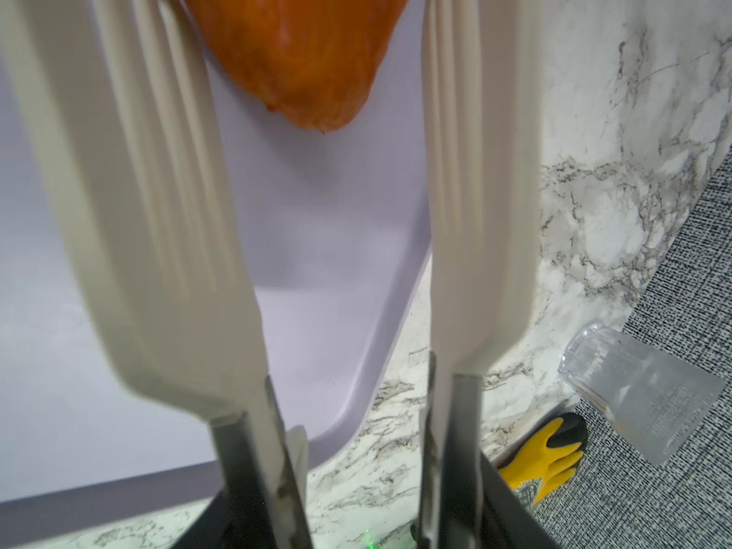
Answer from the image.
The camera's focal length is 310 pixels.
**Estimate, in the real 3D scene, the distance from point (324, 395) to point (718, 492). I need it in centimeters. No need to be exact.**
47 cm

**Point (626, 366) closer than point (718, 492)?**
yes

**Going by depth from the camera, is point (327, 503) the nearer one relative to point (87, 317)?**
no

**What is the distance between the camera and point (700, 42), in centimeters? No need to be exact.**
20 cm

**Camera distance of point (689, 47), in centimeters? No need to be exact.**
19 cm

